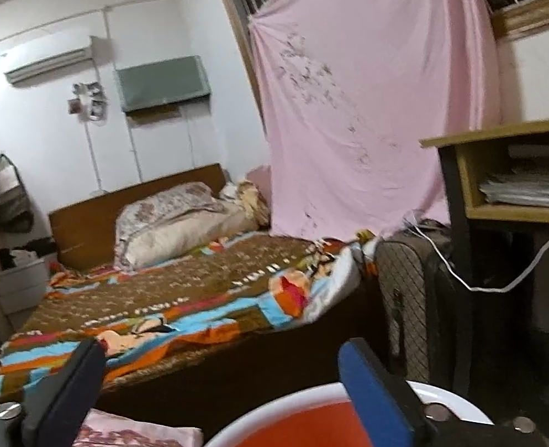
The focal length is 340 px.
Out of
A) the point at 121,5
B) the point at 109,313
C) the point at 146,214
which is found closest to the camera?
the point at 109,313

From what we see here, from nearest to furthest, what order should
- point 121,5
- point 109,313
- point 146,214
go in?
point 109,313
point 146,214
point 121,5

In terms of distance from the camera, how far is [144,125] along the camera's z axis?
252.7 centimetres

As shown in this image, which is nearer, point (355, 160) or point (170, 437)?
point (170, 437)

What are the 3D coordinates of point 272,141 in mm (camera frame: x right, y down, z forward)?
(-6, -445, 1833)

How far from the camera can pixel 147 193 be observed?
244.9 centimetres

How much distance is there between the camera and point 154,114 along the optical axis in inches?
100.68

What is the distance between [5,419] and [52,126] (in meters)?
2.854

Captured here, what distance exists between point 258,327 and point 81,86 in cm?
258.0

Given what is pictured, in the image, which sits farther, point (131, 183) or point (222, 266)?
point (131, 183)

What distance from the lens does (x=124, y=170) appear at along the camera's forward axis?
2.466 m

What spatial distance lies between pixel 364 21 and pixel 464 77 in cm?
45.3

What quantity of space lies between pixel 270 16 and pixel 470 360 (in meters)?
1.709

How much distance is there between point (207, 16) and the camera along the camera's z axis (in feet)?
7.223

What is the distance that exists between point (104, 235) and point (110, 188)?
39.0cm

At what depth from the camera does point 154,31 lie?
2.537 m

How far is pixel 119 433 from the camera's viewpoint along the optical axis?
26.2cm

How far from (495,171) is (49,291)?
2.104 meters

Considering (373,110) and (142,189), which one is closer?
(373,110)

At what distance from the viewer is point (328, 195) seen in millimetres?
1531

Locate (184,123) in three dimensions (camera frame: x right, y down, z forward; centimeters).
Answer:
(-71.6, -83.8, 266.0)

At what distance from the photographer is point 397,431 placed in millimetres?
72

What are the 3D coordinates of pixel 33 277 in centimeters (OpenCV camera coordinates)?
(-154.5, 33.6, 178.4)
